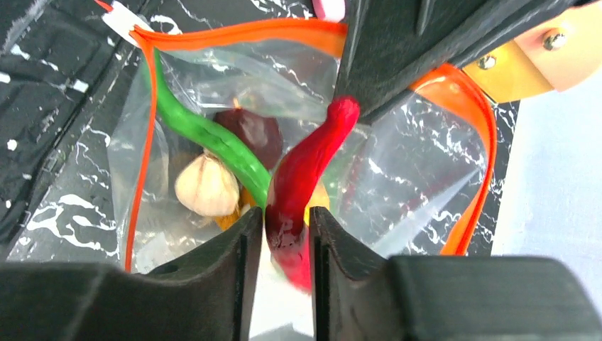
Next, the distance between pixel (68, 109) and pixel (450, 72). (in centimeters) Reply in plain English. About 32.1cm, straight-line.
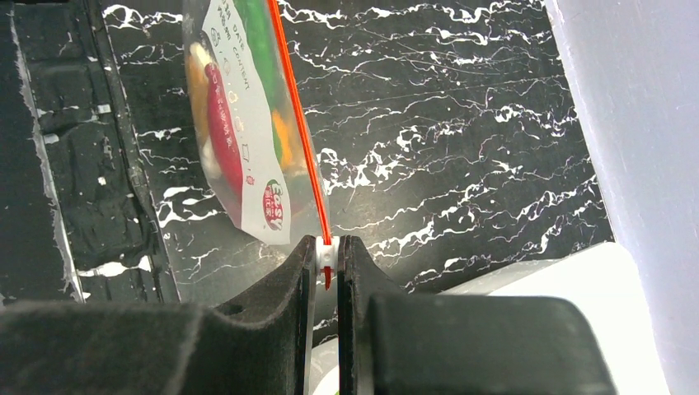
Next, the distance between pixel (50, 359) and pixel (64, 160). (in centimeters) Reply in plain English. About 40.6cm, straight-line.
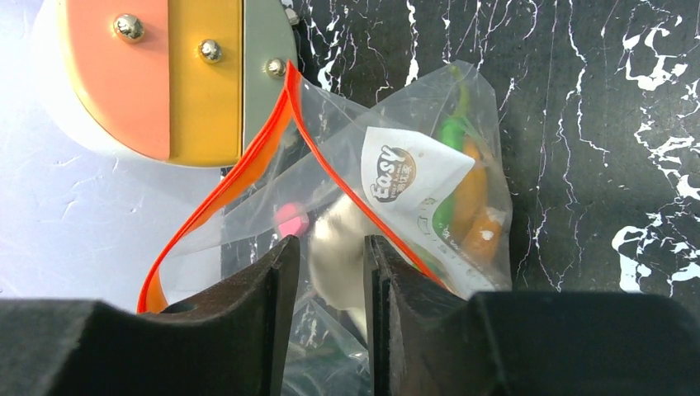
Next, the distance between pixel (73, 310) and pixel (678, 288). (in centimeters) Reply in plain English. About 31.3cm, straight-line.
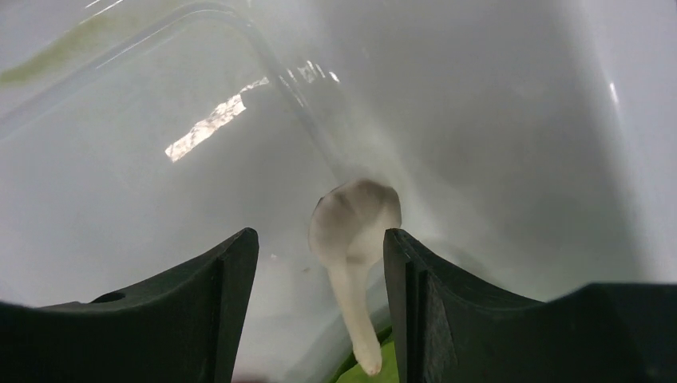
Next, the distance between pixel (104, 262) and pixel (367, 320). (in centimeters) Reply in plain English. About 15.4cm, straight-line.
